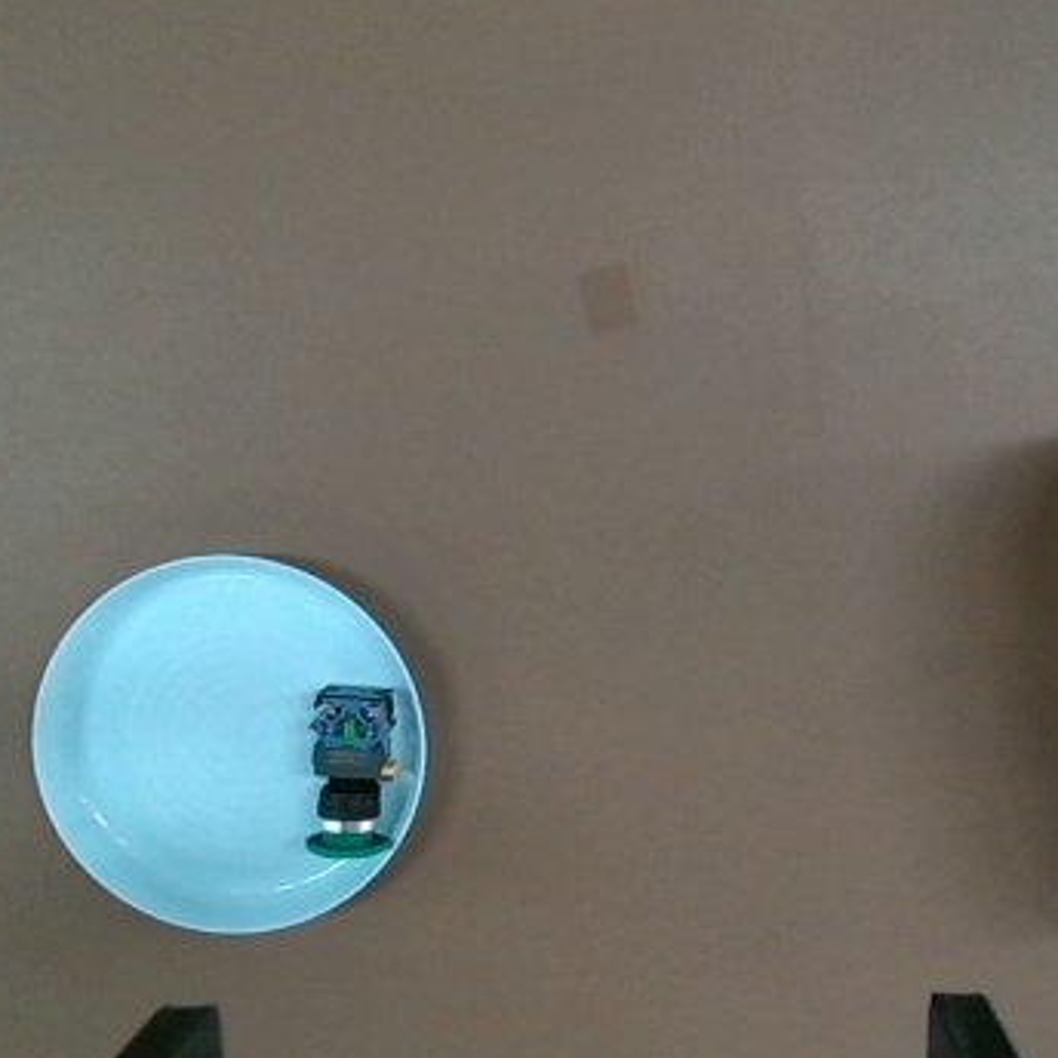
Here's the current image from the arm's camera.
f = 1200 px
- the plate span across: 19 cm
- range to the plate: 58 cm
